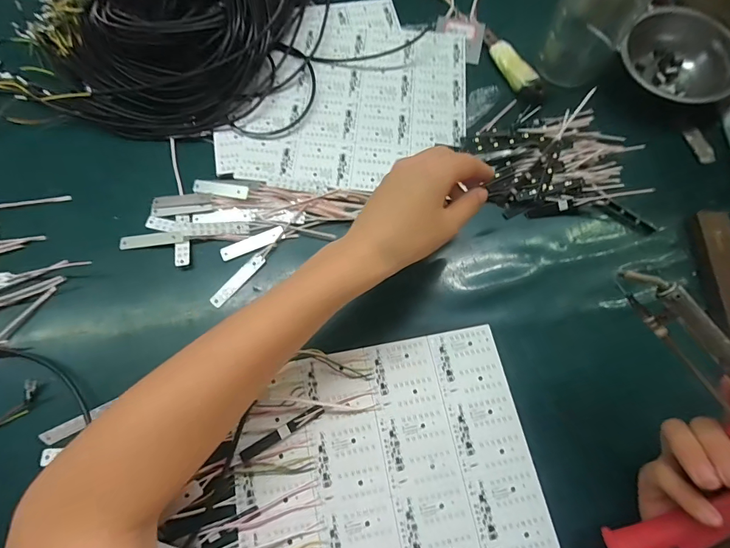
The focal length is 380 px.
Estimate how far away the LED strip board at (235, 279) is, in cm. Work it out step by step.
Opposite edges: (212, 305), (263, 256)
Actual size across the line of sight ≈ 6.4 cm
Size in the image = √((263 - 212)² + (305 - 256)²) = 71 px
Distance = focal length · actual size / size in the image = 380 · 6.4 / 71 = 34.3 cm
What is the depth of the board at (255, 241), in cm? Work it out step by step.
Opposite edges: (220, 255), (284, 230)
Actual size across the line of sight ≈ 6.4 cm
Size in the image = √((284 - 220)² + (255 - 230)²) = 69 px
Distance = focal length · actual size / size in the image = 380 · 6.4 / 69 = 35.2 cm
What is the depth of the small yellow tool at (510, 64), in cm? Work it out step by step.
Opposite edges: (485, 33), (541, 98)
Actual size across the line of sight ≈ 9.9 cm
Size in the image = √((541 - 485)² + (98 - 33)²) = 86 px
Distance = focal length · actual size / size in the image = 380 · 9.9 / 86 = 43.7 cm
